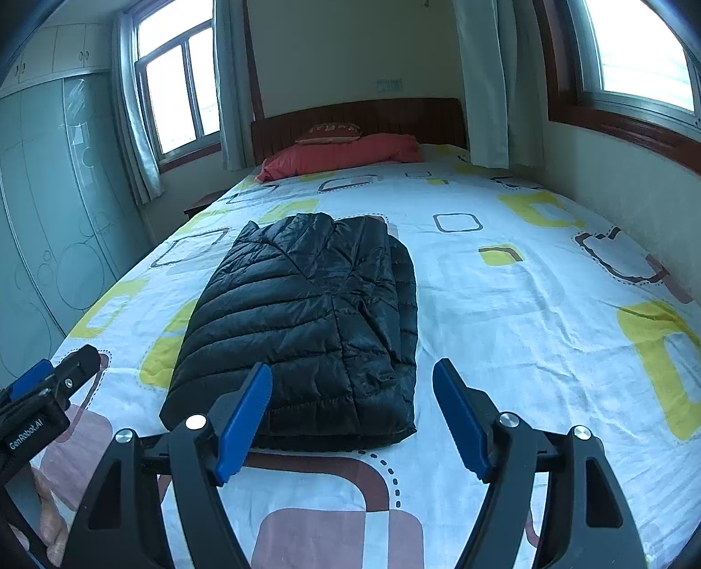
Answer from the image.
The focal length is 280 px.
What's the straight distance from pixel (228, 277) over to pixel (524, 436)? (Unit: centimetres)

33.0 cm.

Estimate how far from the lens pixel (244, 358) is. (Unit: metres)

0.208 m.

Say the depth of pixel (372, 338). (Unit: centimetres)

21.1 cm.

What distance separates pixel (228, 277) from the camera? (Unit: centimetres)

31.6 cm.

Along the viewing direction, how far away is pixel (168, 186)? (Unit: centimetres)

189.1 cm.

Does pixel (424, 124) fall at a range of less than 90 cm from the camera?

No.

